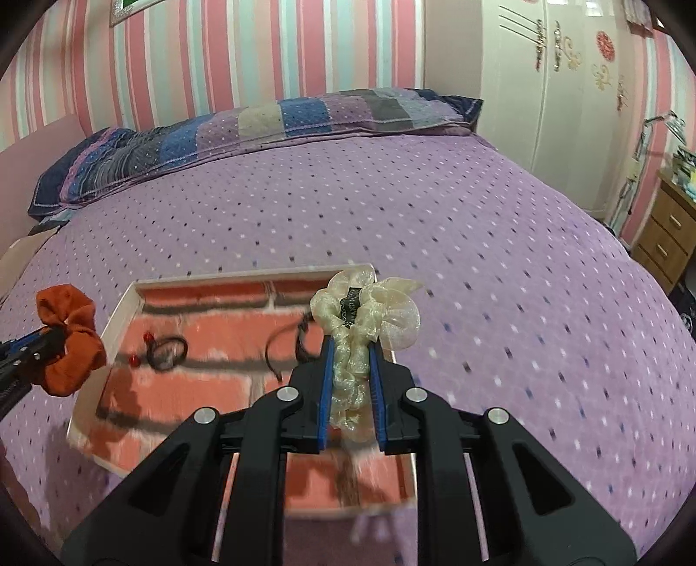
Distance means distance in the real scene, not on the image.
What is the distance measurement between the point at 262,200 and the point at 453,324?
41.7 cm

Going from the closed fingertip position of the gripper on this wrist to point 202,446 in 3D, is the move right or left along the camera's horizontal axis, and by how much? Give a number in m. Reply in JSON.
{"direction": "left", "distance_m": 0.037}

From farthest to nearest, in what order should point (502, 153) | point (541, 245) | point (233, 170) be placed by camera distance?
point (502, 153), point (233, 170), point (541, 245)

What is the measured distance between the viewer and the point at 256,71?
42.89 inches

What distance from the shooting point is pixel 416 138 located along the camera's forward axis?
0.855 meters

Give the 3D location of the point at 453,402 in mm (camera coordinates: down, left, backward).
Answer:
(110, -93, -205)

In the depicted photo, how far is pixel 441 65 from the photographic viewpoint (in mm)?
1025

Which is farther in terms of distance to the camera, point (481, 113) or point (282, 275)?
point (481, 113)

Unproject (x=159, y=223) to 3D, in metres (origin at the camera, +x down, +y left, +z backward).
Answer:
(-0.117, 0.404, -0.469)

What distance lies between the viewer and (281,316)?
286 millimetres

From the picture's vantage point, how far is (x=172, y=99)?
1.050m

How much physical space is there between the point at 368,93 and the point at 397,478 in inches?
51.17

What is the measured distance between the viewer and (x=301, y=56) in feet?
3.548

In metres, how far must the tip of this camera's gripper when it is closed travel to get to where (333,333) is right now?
0.026

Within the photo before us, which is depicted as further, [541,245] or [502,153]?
[502,153]

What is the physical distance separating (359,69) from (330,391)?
1.630 meters

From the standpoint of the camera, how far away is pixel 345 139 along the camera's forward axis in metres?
0.854

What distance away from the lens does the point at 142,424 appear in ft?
0.579

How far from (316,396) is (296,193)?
1.614 ft

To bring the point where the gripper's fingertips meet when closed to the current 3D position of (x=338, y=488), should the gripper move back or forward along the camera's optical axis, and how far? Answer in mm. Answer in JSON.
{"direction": "forward", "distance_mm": 27}

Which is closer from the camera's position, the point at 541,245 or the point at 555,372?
the point at 555,372

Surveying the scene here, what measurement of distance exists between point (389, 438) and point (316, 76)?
1614 millimetres

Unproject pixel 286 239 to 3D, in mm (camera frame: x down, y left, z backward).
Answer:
(-57, 92, -398)

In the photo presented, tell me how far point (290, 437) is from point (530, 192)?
71.7 centimetres

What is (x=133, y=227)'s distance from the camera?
1.555ft

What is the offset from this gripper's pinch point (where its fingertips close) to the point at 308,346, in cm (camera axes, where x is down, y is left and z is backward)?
(3.1, 3.9, -12.8)

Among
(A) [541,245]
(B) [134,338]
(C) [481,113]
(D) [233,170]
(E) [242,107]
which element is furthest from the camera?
(E) [242,107]
